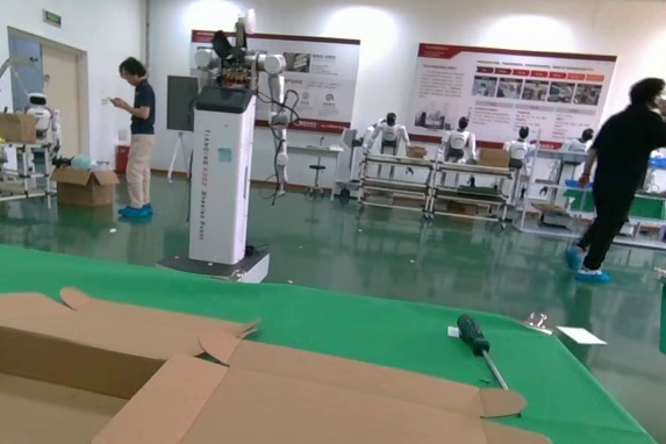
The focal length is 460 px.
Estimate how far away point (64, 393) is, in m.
0.453
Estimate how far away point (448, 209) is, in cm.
631.1
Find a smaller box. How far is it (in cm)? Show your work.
Position in the image: (492, 157)
Edges: (480, 156), (509, 159)
Apparent size = sqrt((509 - 480)^2 + (159 - 156)^2) = 29 px
True size ≈ 36.3 cm
Depth = focal length * true size / apparent size = 460 * 36.3 / 29 = 575.8 cm
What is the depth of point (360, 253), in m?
4.249
